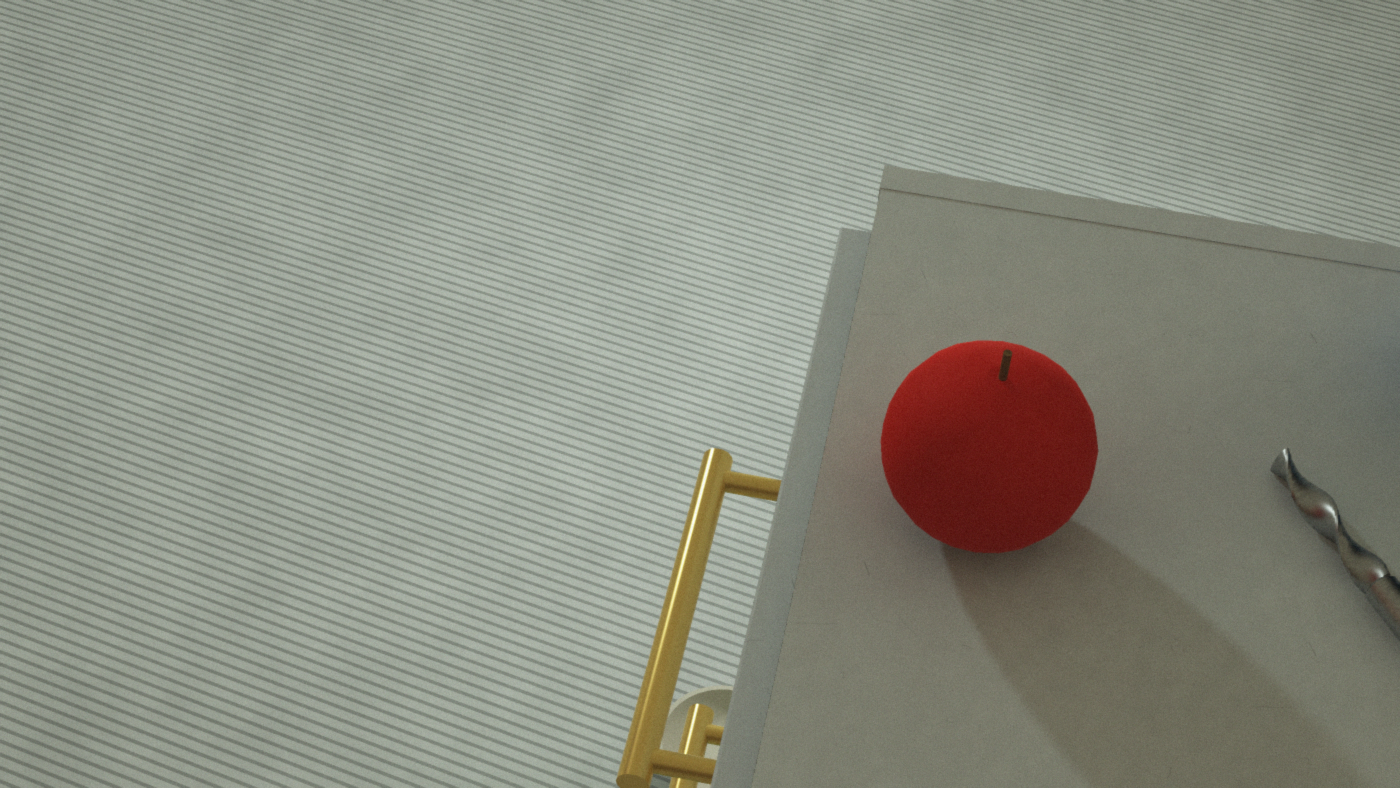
The depth at the point at (677, 709) is 1335mm.
Along the camera's viewing axis, the point at (138, 528) is 1447mm out.
The distance between the lens and the point at (1349, 592) is 620mm.
Measured from the camera, the point at (1035, 529) is 597mm away.
The segment joining the point at (660, 663) and the point at (677, 709) has a length of 653mm.
Seen from the camera, of the point at (660, 663) and the point at (791, 416) the further one is the point at (791, 416).
The distance separating the point at (1349, 592) and the point at (138, 528) is roughly 1008mm.
The distance between the camera and the point at (772, 655) comes out to 614mm.
